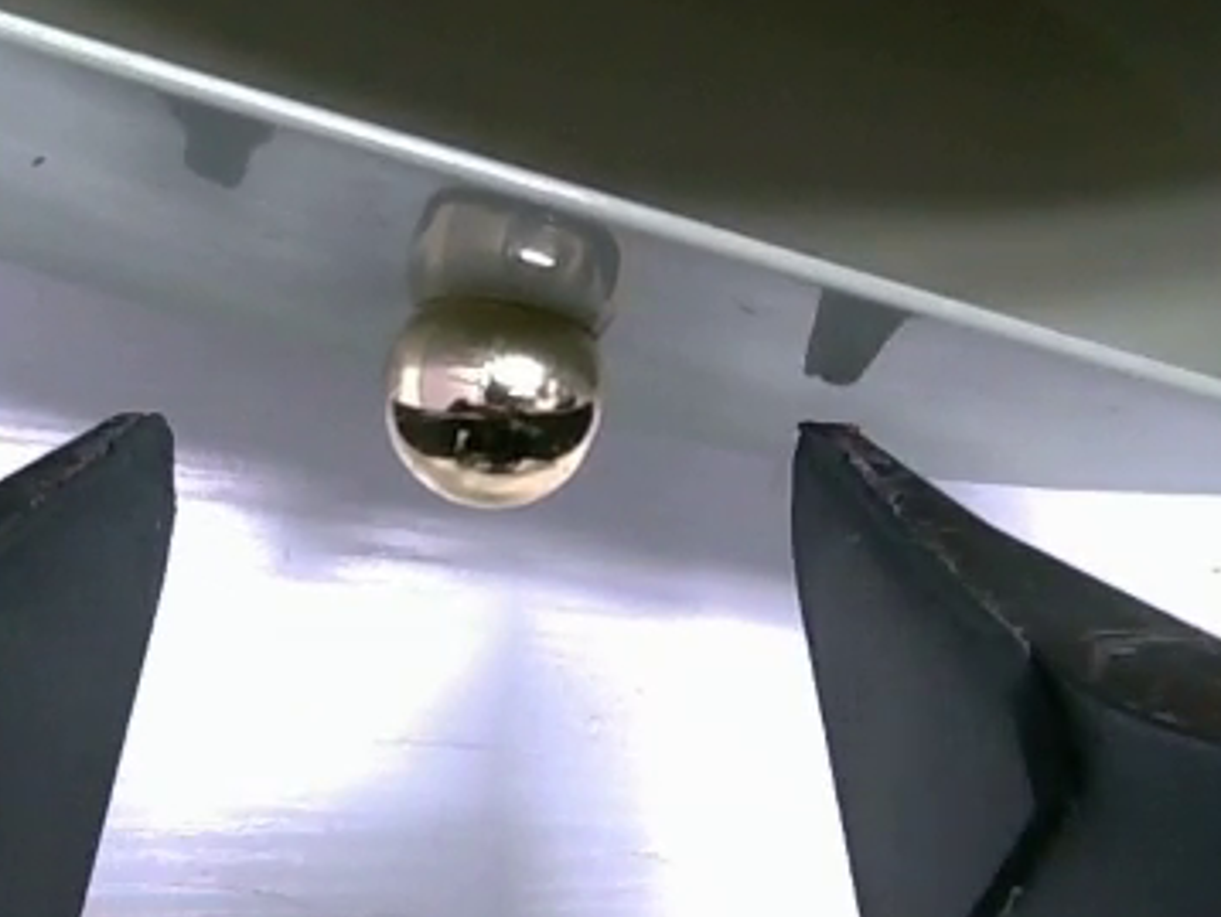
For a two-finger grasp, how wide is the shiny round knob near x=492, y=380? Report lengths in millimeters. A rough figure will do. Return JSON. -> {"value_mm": 21}
